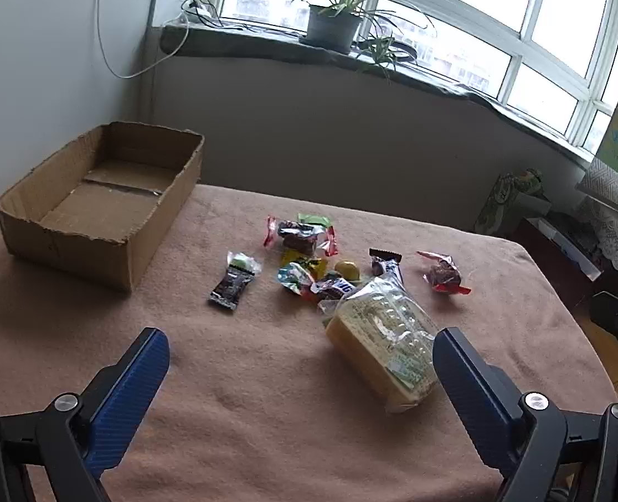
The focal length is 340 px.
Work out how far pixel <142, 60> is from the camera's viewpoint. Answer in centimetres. Estimated at 68 cm.
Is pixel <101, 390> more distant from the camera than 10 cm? No
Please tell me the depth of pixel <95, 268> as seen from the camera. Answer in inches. 10 in.
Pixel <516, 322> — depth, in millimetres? 388 mm from the camera.
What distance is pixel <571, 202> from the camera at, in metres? I'd estimate 1.09 m.
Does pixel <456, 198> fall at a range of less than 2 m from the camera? Yes
